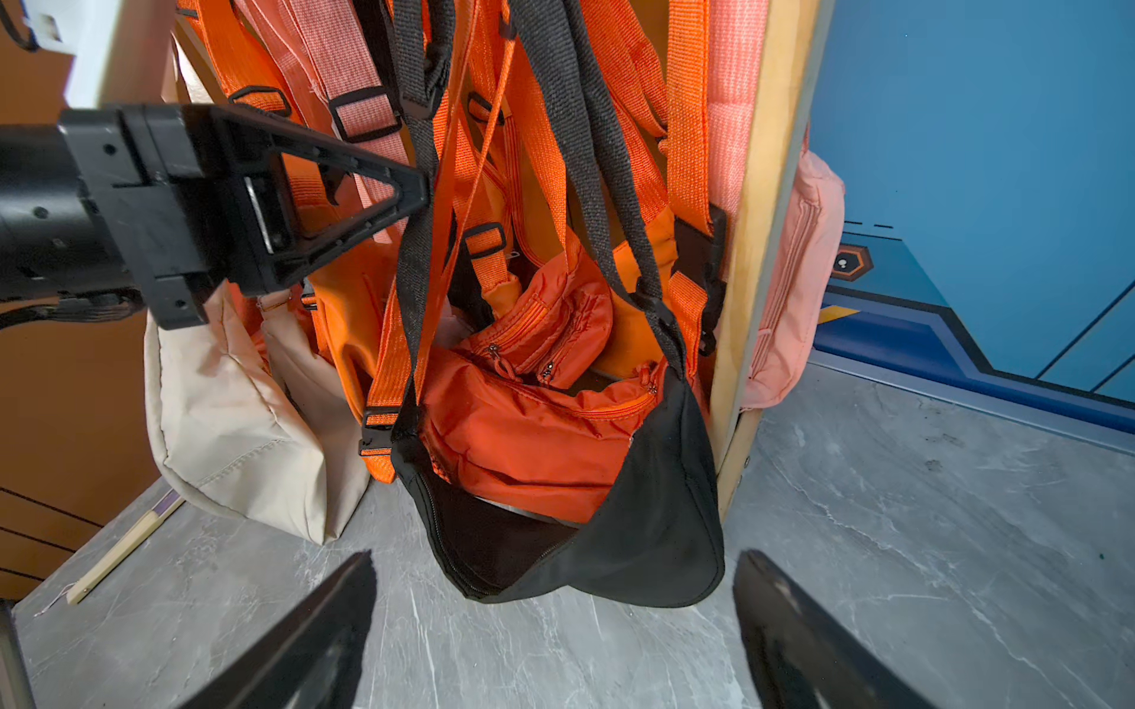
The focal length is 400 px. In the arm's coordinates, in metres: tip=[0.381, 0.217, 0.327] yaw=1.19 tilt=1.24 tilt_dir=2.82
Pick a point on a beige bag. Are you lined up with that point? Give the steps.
Beige bag: pixel (254, 436)
Going straight down, the gripper lands at: (631, 705)
Error right in the image ≈ -0.312 m
Error up in the image ≈ 0.167 m
Image right, in the arm's axes = (cos(yaw), sin(yaw)) = (cos(1.19), sin(1.19)) = (0.372, 0.928)
Image up, in the arm's axes = (-sin(yaw), cos(yaw)) = (-0.928, 0.372)
Move = error right * image right + error up * image up = -0.312 * (0.372, 0.928) + 0.167 * (-0.928, 0.372) = (-0.271, -0.227) m
Goal = tip + move = (0.381, 0.217) + (-0.271, -0.227) = (0.110, -0.010) m
Distance to move = sqrt((-0.271)^2 + (-0.227)^2) = 0.354 m
Lined up (within 0.02 m)? 0.354 >= 0.02, so no
